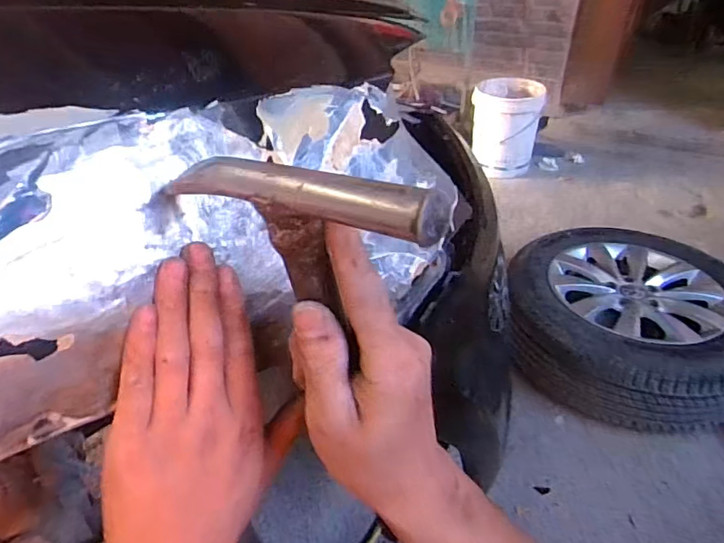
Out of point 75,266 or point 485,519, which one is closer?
point 75,266

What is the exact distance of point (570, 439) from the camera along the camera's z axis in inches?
48.02

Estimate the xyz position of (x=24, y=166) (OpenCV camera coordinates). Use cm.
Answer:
(-15.1, -4.7, 22.5)

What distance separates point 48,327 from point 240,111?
0.512 feet

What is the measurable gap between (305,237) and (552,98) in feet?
8.574

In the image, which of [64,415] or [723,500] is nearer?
[64,415]

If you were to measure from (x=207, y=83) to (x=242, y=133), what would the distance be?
0.110 ft

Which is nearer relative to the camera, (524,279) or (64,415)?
(64,415)

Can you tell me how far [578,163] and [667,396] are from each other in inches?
55.87

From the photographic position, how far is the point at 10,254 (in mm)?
219

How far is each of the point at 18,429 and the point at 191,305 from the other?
0.094m

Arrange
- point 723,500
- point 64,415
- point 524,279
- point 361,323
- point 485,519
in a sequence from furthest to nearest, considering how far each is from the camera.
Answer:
point 524,279 > point 723,500 > point 485,519 > point 64,415 > point 361,323

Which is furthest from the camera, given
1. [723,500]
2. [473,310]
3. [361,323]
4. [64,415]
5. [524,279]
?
[524,279]

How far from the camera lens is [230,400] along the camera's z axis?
272 mm

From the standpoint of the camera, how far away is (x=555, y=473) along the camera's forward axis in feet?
3.794

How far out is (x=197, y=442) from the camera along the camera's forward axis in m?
0.258

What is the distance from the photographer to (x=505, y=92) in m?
2.259

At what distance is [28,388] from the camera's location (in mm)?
228

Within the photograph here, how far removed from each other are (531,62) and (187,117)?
2542 millimetres

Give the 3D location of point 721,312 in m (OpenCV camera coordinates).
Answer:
(0.859, 0.098, 1.223)

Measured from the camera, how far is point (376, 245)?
1.234 ft

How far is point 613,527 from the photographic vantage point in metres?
1.050

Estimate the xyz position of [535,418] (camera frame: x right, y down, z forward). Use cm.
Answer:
(42.0, 35.6, 123.6)
